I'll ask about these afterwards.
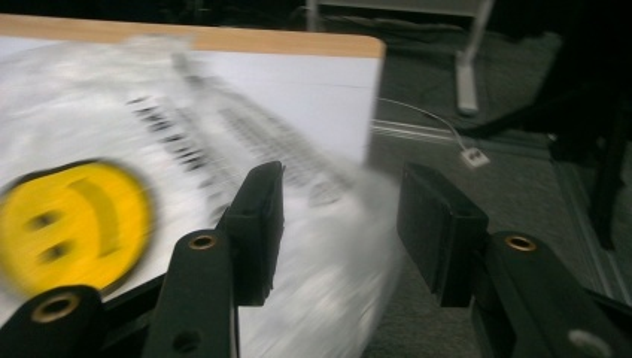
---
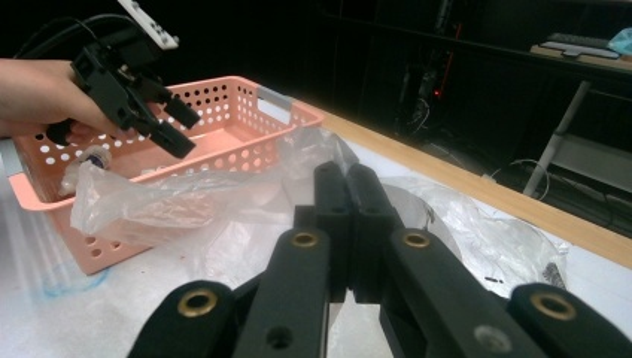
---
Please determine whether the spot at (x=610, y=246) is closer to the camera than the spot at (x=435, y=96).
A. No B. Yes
B.
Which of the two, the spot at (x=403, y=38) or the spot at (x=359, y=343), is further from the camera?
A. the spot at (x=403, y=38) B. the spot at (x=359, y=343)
A.
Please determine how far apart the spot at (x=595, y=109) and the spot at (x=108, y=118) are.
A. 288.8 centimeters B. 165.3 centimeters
B.
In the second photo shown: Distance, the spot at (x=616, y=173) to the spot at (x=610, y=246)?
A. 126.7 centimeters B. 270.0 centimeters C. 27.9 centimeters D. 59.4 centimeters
A.
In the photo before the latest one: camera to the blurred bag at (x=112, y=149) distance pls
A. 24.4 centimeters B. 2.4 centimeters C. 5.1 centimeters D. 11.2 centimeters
A.
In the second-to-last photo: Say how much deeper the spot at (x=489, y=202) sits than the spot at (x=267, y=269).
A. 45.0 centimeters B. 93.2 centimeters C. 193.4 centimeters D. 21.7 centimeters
B.
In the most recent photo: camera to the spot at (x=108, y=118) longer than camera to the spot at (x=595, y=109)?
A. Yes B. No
B.
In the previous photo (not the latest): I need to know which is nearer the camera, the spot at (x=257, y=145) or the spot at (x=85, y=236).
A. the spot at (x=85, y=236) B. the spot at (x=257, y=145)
A.
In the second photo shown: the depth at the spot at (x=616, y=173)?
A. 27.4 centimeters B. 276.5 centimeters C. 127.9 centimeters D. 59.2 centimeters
C.
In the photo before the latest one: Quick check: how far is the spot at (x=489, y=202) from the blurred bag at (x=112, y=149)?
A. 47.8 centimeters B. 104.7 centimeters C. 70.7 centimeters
B.
